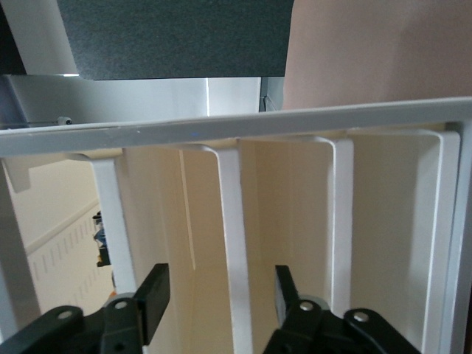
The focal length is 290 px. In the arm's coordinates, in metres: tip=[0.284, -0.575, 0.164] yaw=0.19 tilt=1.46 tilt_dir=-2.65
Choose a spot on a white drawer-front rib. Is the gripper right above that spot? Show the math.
White drawer-front rib: at (229, 243)
Spot straight below the gripper: (457, 262)
Gap right in the picture ≈ -0.012 m
Gap up in the picture ≈ 0.021 m
Picture right, in the arm's axes = (cos(yaw), sin(yaw)) = (cos(0.19), sin(0.19)) = (0.982, 0.189)
Picture up, in the arm's axes = (-sin(yaw), cos(yaw)) = (-0.189, 0.982)
Move = gap right · picture right + gap up · picture up = -0.012 · (0.982, 0.189) + 0.021 · (-0.189, 0.982) = (-0.016, 0.018) m
Target = tip + move = (0.284, -0.575) + (-0.016, 0.018) = (0.268, -0.557) m
Length of the move = √((-0.016)² + 0.018²) = 0.024 m
Lined up (within 0.02 m)? 0.024 ≥ 0.02, so no
